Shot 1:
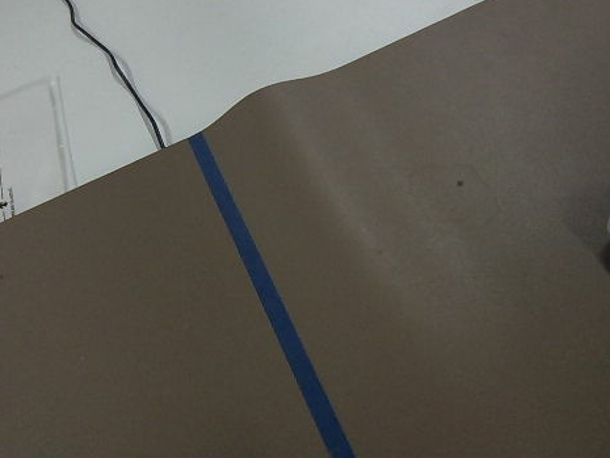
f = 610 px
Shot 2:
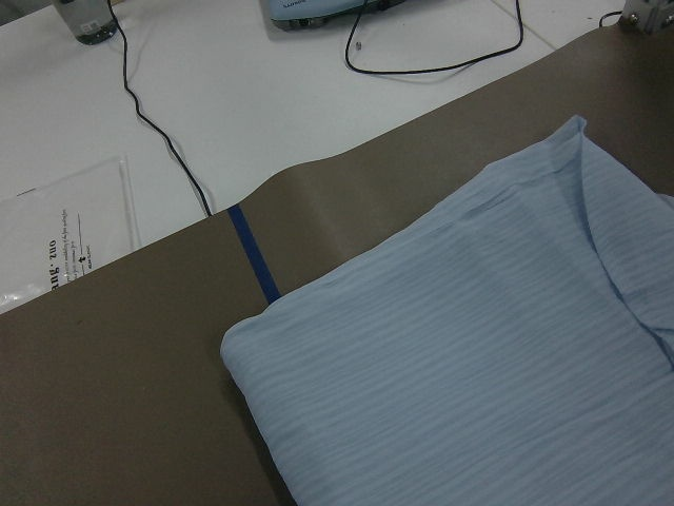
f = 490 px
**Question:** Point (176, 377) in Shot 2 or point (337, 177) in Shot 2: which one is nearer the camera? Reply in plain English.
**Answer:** The nearer one is point (176, 377) in Shot 2.

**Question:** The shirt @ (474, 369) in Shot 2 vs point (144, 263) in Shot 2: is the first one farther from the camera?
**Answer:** No

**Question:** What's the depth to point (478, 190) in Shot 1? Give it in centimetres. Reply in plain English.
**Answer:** 32.8 cm, roughly.

